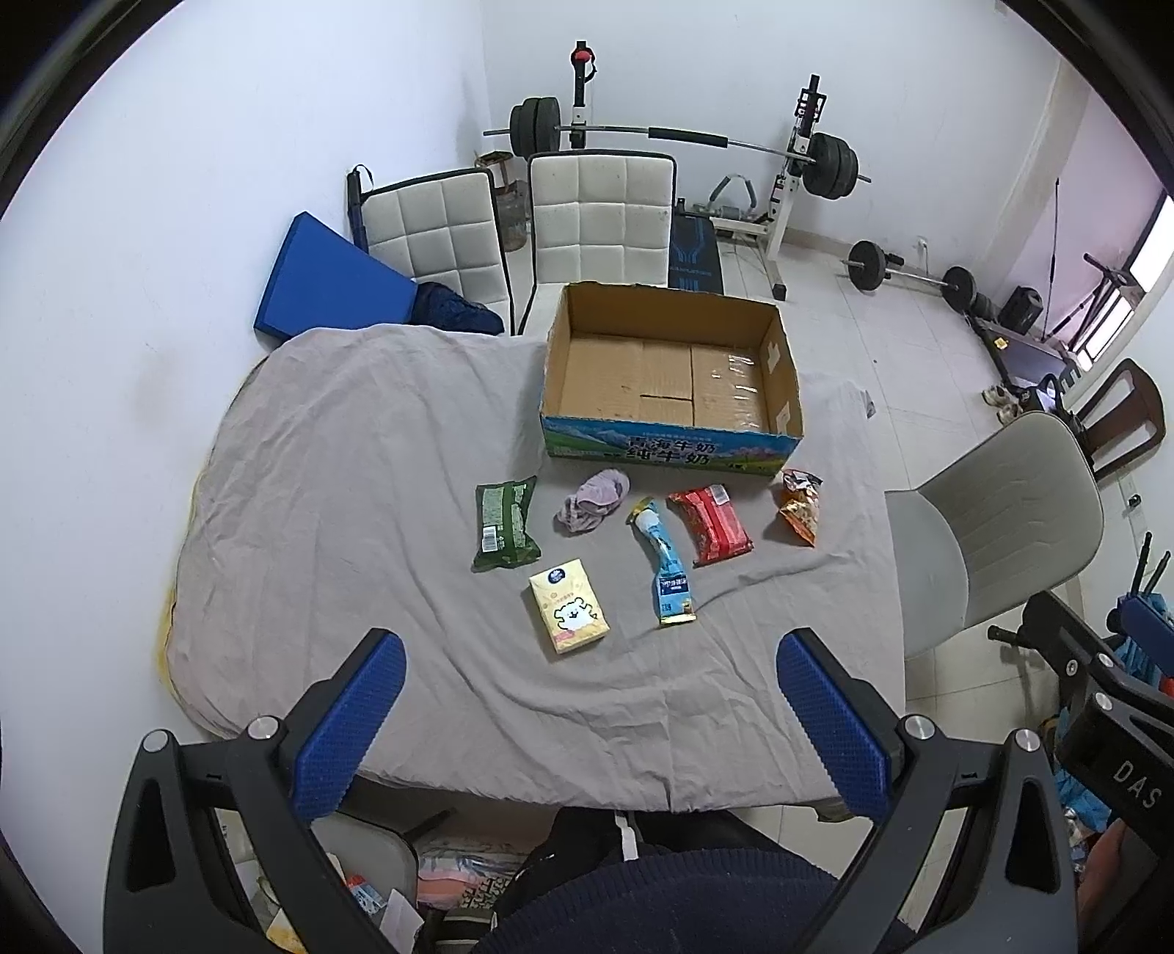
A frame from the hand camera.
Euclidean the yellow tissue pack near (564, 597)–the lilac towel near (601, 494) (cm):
13.5
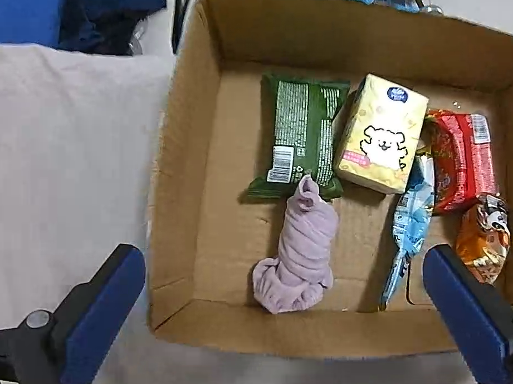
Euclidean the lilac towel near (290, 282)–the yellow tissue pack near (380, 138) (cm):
13.8
